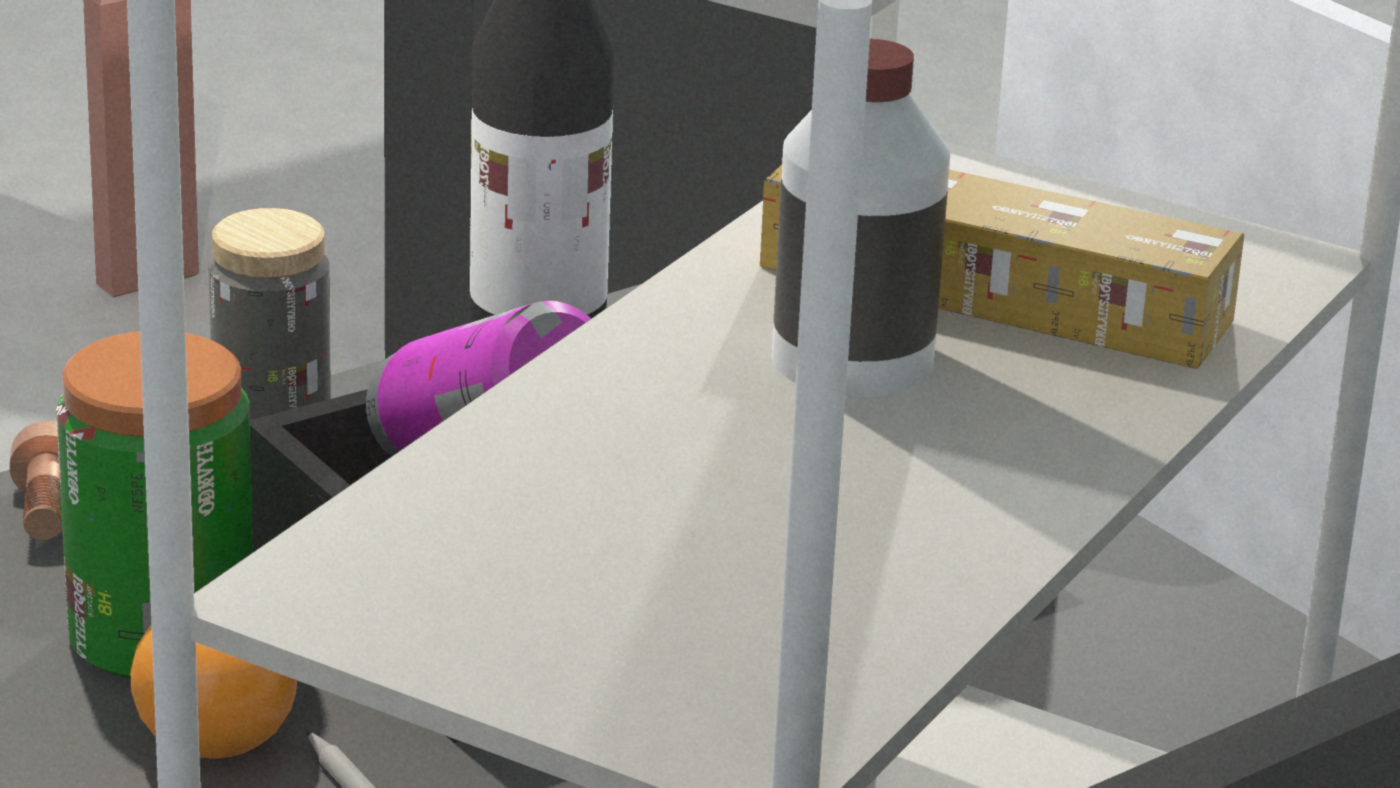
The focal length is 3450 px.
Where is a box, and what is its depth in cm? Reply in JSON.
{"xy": [1076, 268], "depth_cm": 133.7}
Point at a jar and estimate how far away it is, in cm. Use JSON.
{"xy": [119, 488], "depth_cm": 156.9}
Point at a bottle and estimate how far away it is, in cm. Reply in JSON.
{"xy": [883, 236], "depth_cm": 127.1}
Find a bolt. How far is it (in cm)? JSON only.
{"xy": [38, 478], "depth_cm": 173.4}
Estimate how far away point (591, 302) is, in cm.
189.3
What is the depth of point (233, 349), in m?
1.794
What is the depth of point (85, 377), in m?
1.578
